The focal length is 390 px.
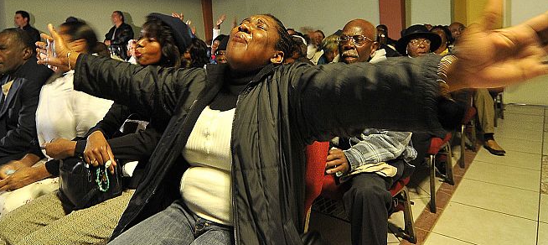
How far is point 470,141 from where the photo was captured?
4.27 metres

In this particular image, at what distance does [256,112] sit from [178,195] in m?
0.47

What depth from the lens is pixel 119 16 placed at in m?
7.27

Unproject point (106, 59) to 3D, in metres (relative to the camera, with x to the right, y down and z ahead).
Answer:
(-0.61, -0.23, 1.41)

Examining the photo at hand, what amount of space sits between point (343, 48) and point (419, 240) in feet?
4.02

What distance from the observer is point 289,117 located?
1.06 metres

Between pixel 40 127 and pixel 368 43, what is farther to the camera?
pixel 368 43

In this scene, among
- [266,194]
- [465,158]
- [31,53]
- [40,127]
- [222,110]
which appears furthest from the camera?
[465,158]

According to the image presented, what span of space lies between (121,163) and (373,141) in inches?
46.5

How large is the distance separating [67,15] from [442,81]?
26.0 ft

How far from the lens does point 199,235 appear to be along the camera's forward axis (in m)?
1.19

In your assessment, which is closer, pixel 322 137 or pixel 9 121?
pixel 322 137

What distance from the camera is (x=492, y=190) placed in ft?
9.67

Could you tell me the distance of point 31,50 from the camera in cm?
231

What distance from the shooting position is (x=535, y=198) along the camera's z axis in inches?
109

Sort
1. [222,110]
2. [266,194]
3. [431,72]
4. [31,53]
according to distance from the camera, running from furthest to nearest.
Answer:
1. [31,53]
2. [222,110]
3. [266,194]
4. [431,72]

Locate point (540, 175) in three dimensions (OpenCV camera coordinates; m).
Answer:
(2.13, 0.43, 3.21)

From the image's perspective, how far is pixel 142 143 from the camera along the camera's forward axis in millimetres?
1579

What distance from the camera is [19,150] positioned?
2128 mm

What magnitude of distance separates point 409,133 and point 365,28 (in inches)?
30.7

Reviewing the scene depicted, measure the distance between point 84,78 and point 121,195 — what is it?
49cm

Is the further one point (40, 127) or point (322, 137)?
point (40, 127)

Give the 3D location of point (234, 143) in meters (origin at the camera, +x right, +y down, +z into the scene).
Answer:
(-0.11, 0.05, 1.05)
